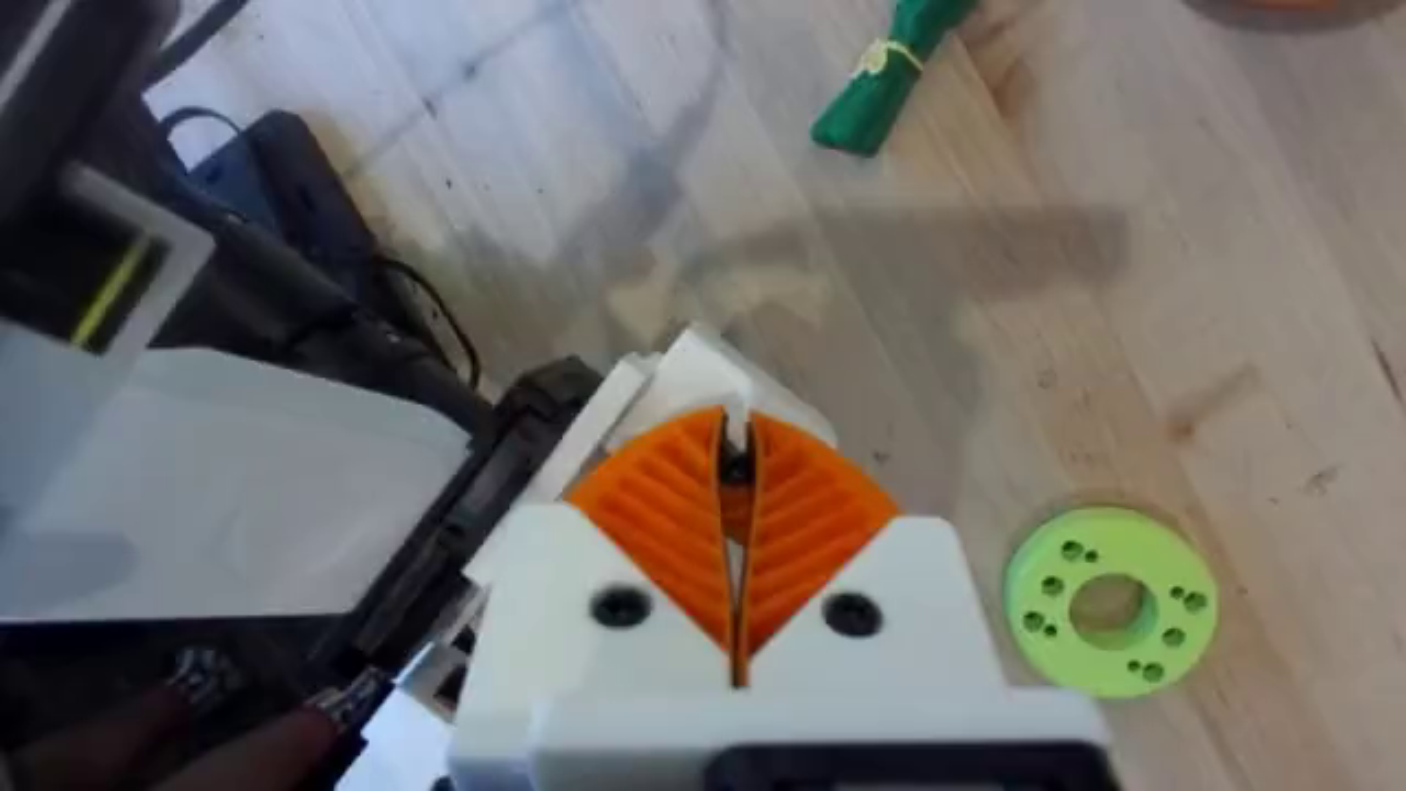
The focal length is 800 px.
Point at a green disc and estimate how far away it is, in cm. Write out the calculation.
Location: (1101, 541)
Opposite edges: (1036, 531), (1181, 676)
Size in the image = √((1181 − 1036)² + (676 − 531)²) = 205 px
Actual size ≈ 9.1 cm
Distance = focal length × actual size / size in the image = 800 × 9.1 / 205 = 35.5 cm
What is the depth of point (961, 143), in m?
0.357
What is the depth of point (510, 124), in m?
0.388
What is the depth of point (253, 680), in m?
1.569
